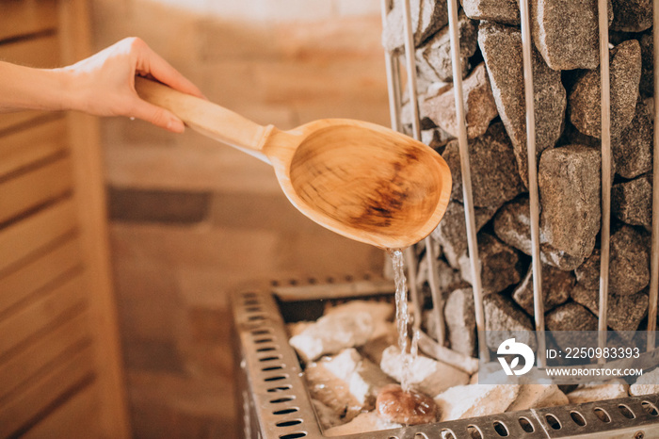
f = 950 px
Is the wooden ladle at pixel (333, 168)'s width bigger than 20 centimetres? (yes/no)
No.

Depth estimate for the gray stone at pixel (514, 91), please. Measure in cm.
99.7

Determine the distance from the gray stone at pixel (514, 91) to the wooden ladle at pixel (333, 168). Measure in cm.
22.3

